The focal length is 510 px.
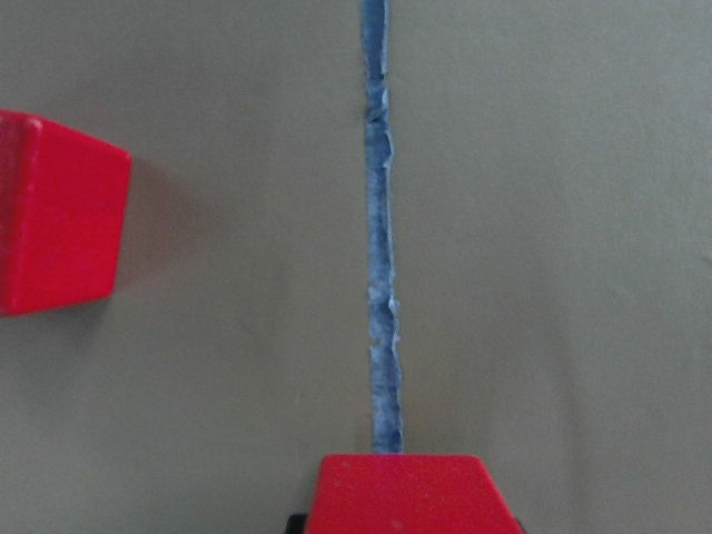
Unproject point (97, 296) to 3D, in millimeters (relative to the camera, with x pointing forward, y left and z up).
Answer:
(163, 82, -10)

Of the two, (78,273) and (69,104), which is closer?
(78,273)

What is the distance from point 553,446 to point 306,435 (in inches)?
3.25

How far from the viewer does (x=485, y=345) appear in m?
0.171

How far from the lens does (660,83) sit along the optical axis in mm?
167

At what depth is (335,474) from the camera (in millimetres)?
139

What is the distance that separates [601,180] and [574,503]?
10.8cm

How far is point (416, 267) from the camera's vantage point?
0.559 feet

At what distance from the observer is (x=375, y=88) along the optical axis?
16.8cm

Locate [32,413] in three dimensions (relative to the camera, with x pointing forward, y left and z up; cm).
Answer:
(17.5, 11.1, -5.0)

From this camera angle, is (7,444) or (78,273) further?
(7,444)

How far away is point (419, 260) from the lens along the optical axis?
170mm

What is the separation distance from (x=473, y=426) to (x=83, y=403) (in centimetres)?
13.2

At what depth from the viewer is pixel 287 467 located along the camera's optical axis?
173mm

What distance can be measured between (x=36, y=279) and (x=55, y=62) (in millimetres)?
84

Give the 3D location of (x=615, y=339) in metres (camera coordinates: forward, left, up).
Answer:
(0.170, -0.085, -0.025)

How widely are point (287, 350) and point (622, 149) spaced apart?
0.129 metres

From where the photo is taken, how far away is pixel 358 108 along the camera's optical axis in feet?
0.554

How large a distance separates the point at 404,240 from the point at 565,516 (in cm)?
10.7

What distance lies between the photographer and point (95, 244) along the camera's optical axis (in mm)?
156
